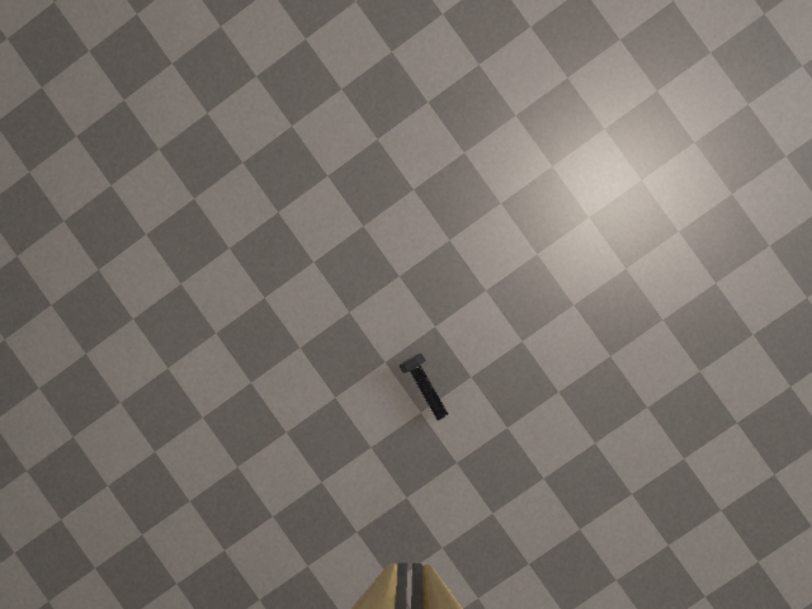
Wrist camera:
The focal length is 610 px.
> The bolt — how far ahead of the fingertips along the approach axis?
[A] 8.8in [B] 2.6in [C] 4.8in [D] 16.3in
[C]
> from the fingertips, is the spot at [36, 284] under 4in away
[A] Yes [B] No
[B]
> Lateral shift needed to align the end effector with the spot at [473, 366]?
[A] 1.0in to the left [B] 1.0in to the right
[B]
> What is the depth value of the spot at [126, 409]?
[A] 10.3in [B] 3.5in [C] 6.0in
[A]
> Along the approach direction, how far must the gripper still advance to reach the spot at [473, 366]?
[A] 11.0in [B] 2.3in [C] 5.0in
[C]
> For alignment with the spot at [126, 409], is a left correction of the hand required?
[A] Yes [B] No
[A]
